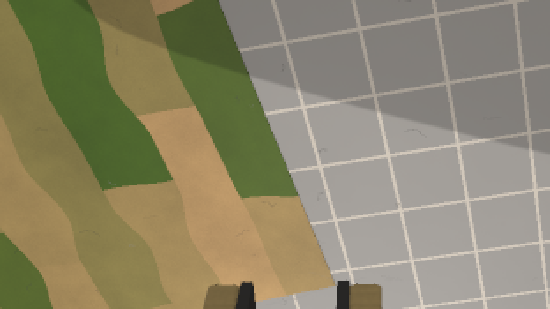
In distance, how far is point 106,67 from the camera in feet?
1.210

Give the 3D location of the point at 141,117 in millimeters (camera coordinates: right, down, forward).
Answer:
(-69, -20, 383)

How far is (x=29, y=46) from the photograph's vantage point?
1.207 ft

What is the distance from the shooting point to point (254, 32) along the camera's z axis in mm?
348

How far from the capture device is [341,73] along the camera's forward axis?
13.92 inches

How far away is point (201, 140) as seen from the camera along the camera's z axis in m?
0.386

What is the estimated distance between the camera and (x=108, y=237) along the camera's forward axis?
43.2cm

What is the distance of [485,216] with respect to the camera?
0.392 m

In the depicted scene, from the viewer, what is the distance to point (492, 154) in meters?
0.369

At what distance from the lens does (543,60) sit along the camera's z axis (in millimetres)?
335

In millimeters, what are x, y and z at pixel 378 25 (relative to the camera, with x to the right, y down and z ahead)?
(50, -62, 336)

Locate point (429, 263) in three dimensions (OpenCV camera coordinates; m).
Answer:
(0.091, 0.065, 0.416)
